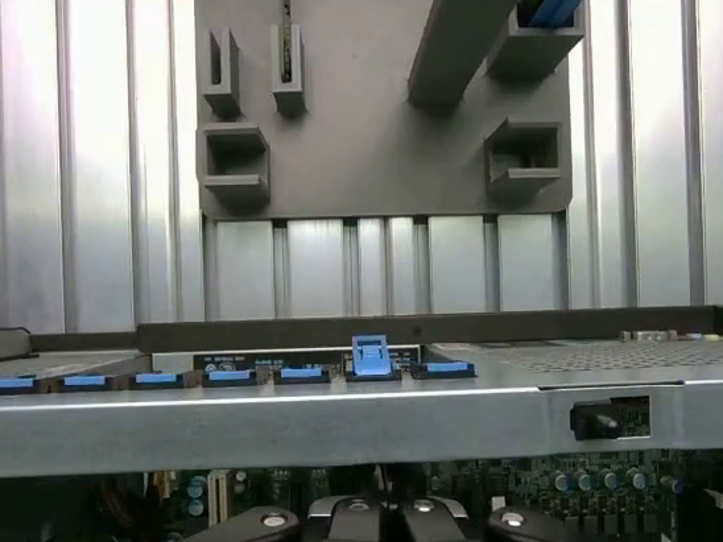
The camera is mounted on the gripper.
* **the grey holder located at x=524, y=149 est. width:** 41 mm
* **the grey holder located at x=524, y=149 range from camera:** 282 mm
